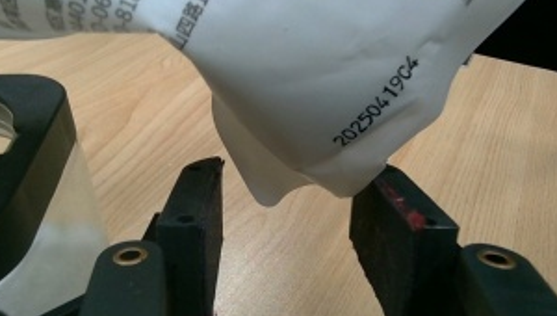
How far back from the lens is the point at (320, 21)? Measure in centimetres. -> Depth: 7.0 cm.
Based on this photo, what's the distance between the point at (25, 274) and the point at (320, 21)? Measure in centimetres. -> 7.5 cm or so.
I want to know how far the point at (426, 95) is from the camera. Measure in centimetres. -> The depth is 6.9 cm.
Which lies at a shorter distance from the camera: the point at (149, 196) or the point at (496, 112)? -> That's the point at (149, 196).
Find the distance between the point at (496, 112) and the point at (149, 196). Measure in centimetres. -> Estimated: 23.5 cm.
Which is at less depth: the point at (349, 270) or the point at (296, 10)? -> Going with the point at (296, 10).
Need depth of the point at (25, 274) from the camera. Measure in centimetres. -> The camera is 7.7 cm from the point at (25, 274).
